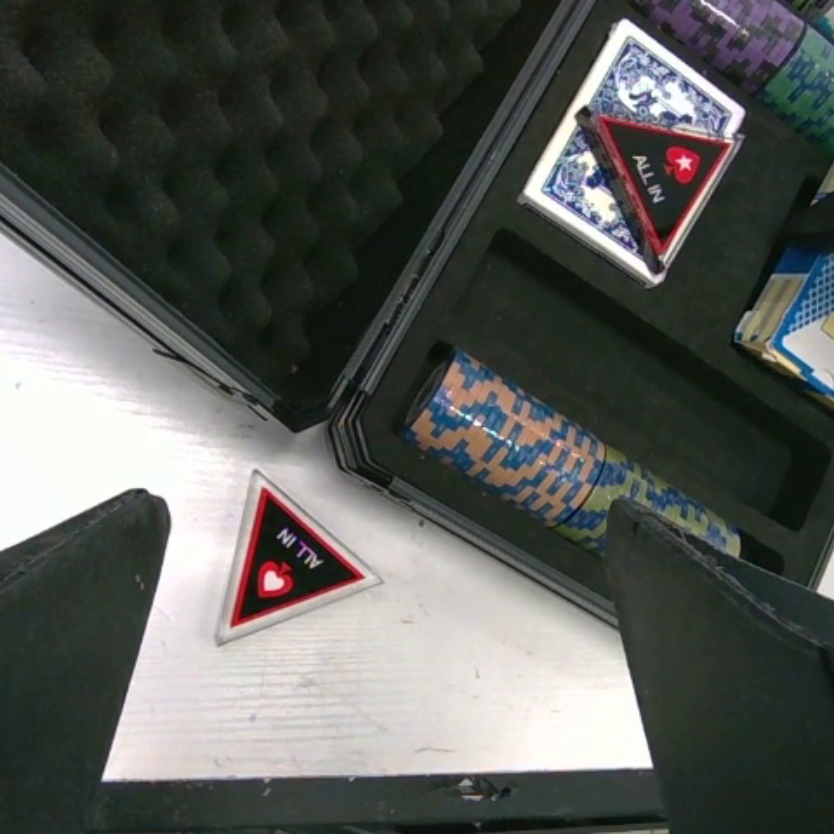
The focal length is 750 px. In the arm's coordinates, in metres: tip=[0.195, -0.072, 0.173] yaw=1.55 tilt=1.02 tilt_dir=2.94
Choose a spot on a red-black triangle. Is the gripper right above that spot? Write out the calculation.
Red-black triangle: at (296, 565)
Going straight down, the gripper lands at: (288, 507)
Error right in the picture: about 0.003 m
Error up in the picture: about -0.024 m
Picture right, in the arm's axes = (cos(yaw), sin(yaw)) = (cos(1.55), sin(1.55)) = (0.021, 1.000)
Picture up, in the arm's axes = (-sin(yaw), cos(yaw)) = (-1.000, 0.021)
Move = error right * picture right + error up * picture up = 0.003 * (0.021, 1.000) + (-0.024) * (-1.000, 0.021) = (0.024, 0.002) m
Goal = tip + move = (0.195, -0.072) + (0.024, 0.002) = (0.219, -0.070) m
Length of the move = sqrt(0.024^2 + 0.002^2) = 0.024 m
Lined up (within 0.02 m)? 0.024 >= 0.02, so no
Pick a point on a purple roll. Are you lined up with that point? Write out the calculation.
Purple roll: at (741, 33)
Going straight down, the gripper lands at: (288, 507)
Error right in the picture: about 0.173 m
Error up in the picture: about 0.194 m
Picture right, in the arm's axes = (cos(yaw), sin(yaw)) = (cos(1.55), sin(1.55)) = (0.021, 1.000)
Picture up, in the arm's axes = (-sin(yaw), cos(yaw)) = (-1.000, 0.021)
Move = error right * picture right + error up * picture up = 0.173 * (0.021, 1.000) + 0.194 * (-1.000, 0.021) = (-0.190, 0.177) m
Goal = tip + move = (0.195, -0.072) + (-0.190, 0.177) = (0.005, 0.105) m
Length of the move = sqrt((-0.190)^2 + 0.177^2) = 0.260 m
Lined up (within 0.02 m)? 0.260 >= 0.02, so no
